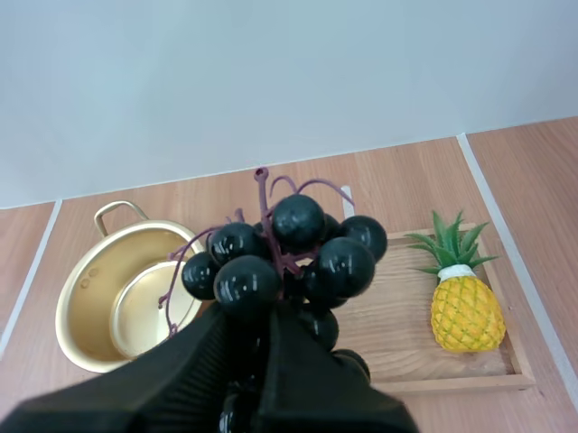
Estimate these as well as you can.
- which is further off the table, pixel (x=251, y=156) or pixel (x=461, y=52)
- pixel (x=461, y=52)
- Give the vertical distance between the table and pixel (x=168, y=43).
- roughly 20.3 cm
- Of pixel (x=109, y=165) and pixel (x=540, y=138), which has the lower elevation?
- pixel (x=540, y=138)
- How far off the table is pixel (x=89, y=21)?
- roughly 24.1 cm
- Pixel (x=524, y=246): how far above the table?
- roughly 0.0 cm
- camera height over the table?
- roughly 37.4 cm
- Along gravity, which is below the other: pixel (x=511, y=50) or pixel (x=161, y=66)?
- pixel (x=511, y=50)
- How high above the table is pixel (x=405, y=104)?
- roughly 6.8 cm
